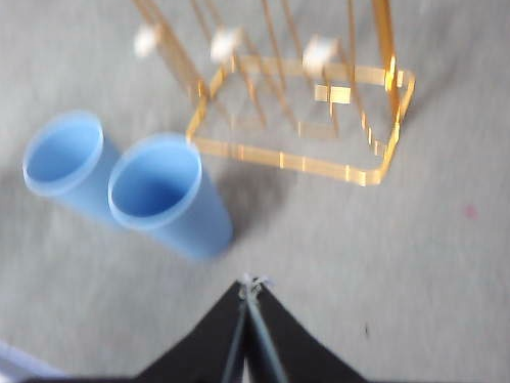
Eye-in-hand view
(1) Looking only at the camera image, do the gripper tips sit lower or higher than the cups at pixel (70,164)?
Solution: lower
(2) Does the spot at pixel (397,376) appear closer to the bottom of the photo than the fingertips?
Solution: yes
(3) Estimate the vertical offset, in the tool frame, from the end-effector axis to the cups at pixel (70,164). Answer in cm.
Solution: down by 6.2 centimetres
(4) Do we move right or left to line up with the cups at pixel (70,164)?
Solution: left
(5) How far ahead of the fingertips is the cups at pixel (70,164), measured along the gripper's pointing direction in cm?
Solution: 33.8 centimetres
